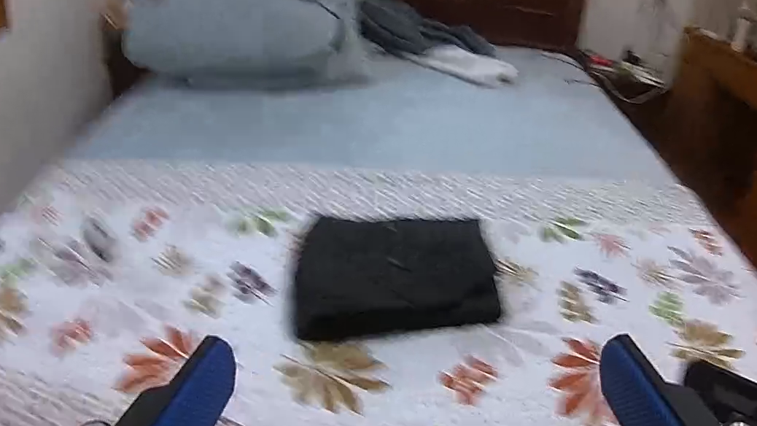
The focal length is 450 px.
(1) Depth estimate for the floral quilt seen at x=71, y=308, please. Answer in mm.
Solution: I'd estimate 562 millimeters.
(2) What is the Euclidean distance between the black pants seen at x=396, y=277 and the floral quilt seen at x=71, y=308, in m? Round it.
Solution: It comes to 0.55 meters.
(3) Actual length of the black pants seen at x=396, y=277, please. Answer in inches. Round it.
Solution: I'd guess 12 inches.
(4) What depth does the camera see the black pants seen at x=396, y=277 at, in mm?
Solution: 673 millimeters from the camera.
